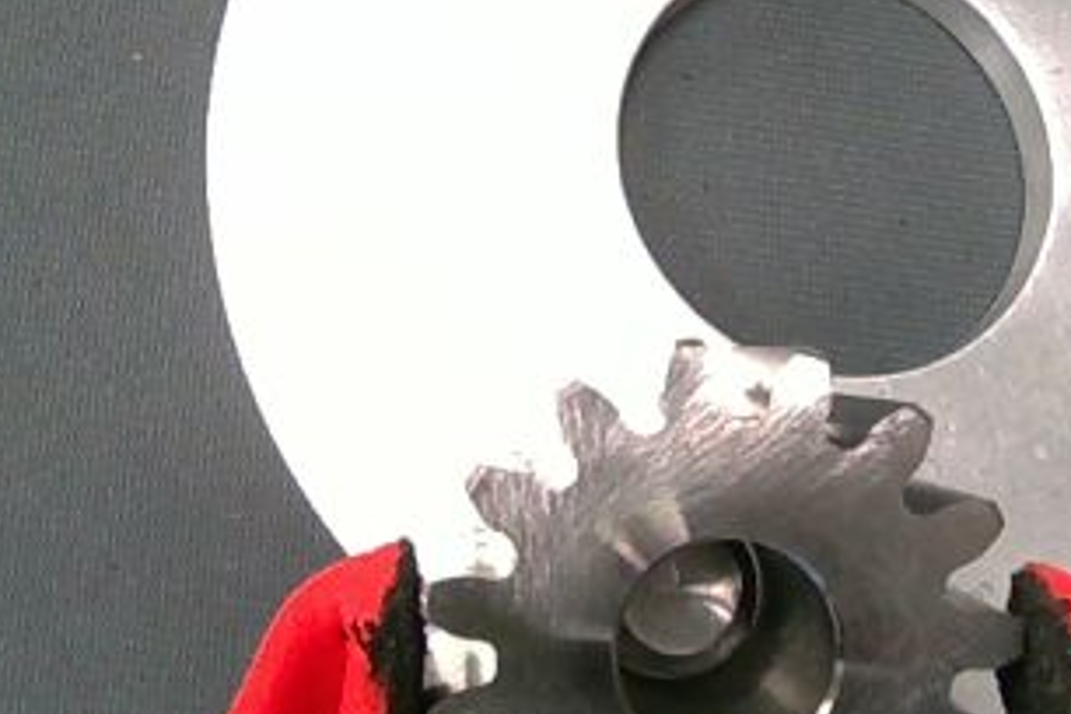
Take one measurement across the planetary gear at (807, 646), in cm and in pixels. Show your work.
Physical size ~ 3.4 cm
Endpoints: (491, 663), (1015, 636)
Size in the image = sqrt((1015 - 491)**2 + (663 - 636)**2) = 525 px
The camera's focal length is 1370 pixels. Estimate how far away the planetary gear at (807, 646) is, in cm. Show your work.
Depth = focal length * physical size / size in the image = 1370 * 3.4 / 525 = 8.9 cm
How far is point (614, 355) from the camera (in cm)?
14.1
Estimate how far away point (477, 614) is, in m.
0.09
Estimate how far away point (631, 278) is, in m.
0.14
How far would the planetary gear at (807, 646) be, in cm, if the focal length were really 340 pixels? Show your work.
Depth = focal length * physical size / size in the image = 340 * 3.4 / 525 = 2.2 cm
